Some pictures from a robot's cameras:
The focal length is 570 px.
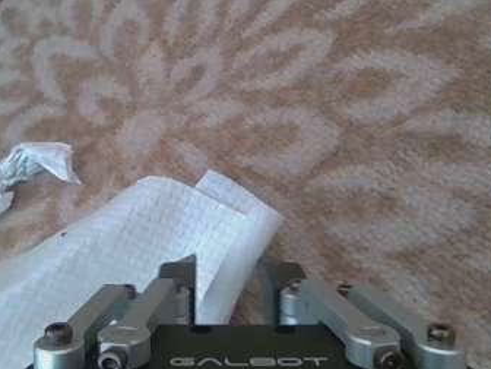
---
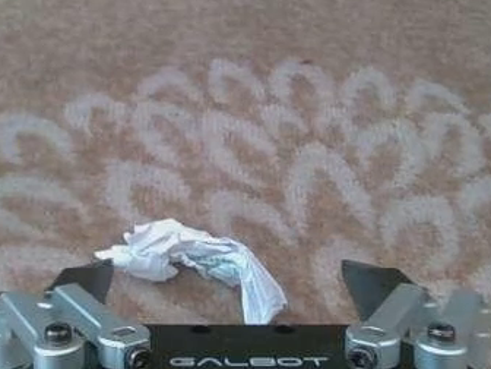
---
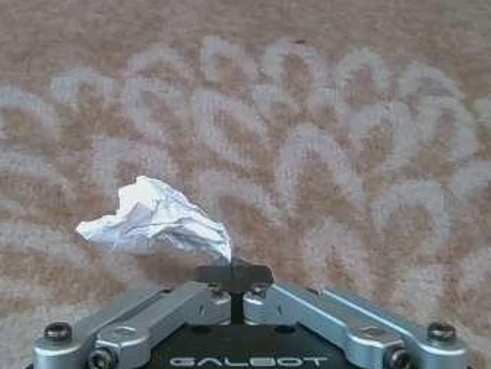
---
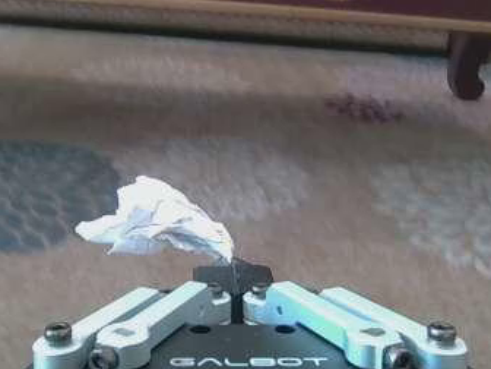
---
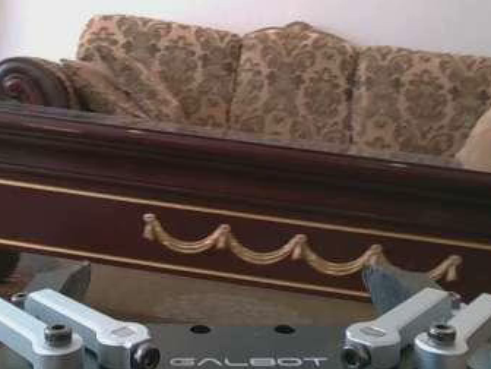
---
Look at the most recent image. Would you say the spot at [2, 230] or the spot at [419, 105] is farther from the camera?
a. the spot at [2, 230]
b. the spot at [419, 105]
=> b
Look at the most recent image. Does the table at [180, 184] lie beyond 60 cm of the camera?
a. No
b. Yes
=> b
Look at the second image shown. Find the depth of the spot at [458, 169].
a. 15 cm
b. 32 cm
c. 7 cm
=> b
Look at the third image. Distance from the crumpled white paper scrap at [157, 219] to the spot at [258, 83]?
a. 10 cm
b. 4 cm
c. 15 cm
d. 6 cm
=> c
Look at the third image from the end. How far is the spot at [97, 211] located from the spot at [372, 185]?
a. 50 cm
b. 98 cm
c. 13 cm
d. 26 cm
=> c
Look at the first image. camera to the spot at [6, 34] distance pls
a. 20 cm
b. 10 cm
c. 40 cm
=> c
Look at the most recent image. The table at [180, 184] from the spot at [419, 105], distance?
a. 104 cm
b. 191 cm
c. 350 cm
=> b
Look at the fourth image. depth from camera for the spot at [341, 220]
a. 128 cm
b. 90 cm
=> b
